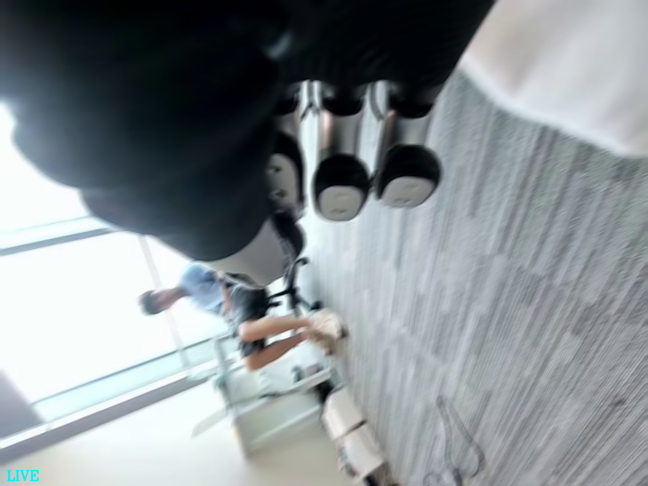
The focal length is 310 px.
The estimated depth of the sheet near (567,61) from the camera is 232 mm.
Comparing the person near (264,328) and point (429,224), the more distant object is the person near (264,328).
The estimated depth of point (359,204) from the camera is 121 mm.
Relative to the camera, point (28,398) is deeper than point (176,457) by 402 mm.
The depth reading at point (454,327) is 963 mm.
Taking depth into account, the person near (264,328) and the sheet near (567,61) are 1612 mm apart.
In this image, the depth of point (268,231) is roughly 152 mm.
